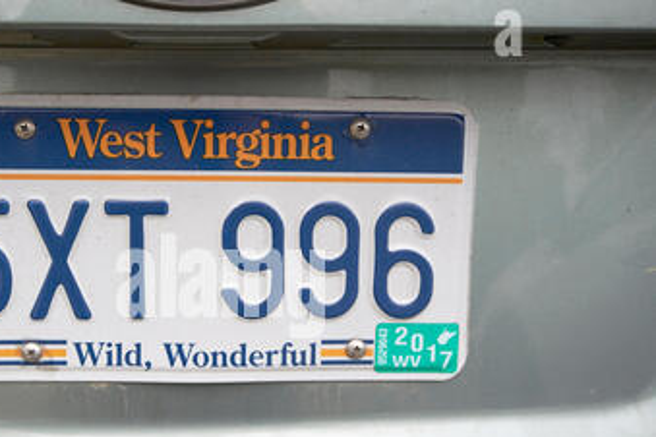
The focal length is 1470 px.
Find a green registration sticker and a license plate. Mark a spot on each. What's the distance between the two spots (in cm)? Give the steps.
Green registration sticker: at (417, 347), depth ≈ 81.8 cm
License plate: at (188, 240), depth ≈ 79.7 cm
Offset in the image plane ≈ 14.0 cm
Depth offset = 81.8 − 79.7 = 2.1 cm
Distance = √(offset in the image plane² + depth offset²) = √(14.0² + 2.1²) = 14.2 cm
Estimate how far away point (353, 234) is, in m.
0.799
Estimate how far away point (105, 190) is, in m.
0.790
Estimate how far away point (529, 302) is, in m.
0.812
